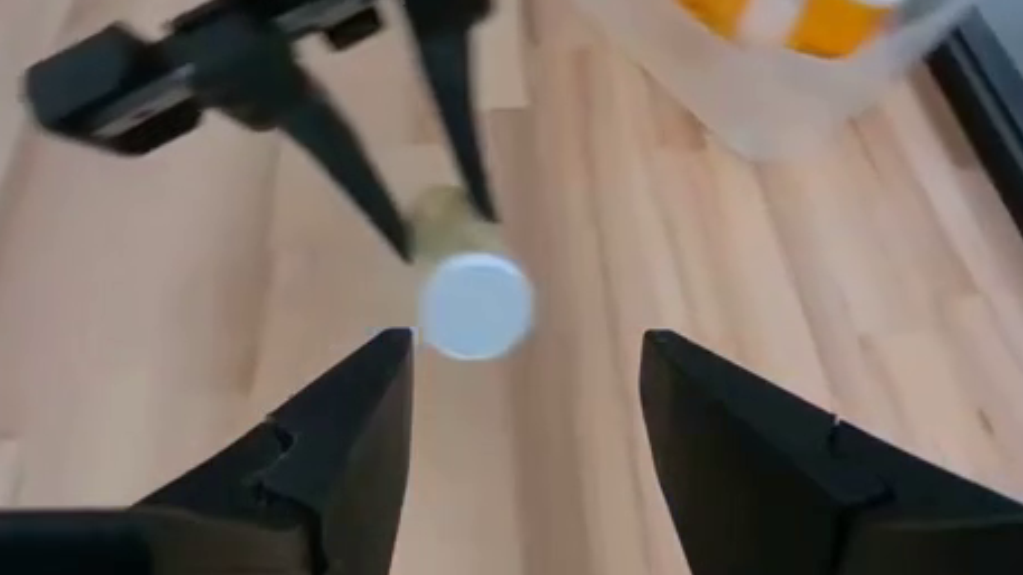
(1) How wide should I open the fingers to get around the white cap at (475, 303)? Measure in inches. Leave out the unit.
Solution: 1.0
